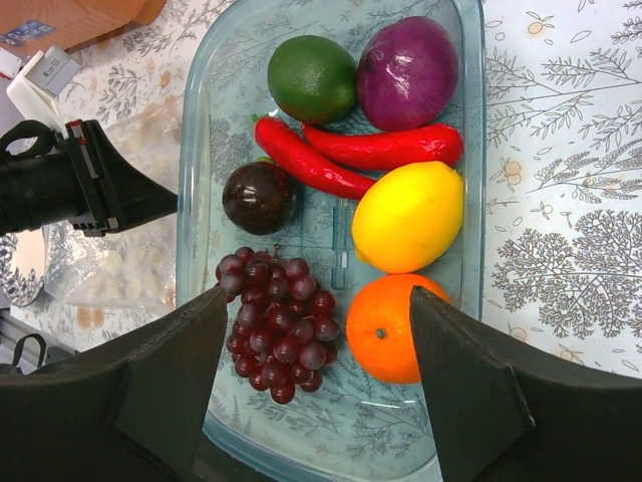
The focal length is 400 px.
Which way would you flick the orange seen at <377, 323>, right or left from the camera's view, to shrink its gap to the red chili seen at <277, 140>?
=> left
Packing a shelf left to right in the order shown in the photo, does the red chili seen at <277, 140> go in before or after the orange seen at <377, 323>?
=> before
